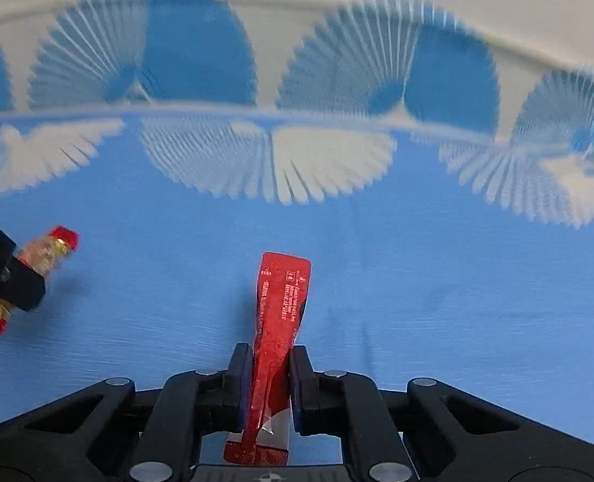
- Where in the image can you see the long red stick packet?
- [281, 309]
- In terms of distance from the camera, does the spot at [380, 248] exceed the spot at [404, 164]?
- No.
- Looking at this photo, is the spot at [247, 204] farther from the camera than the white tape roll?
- Not in frame.
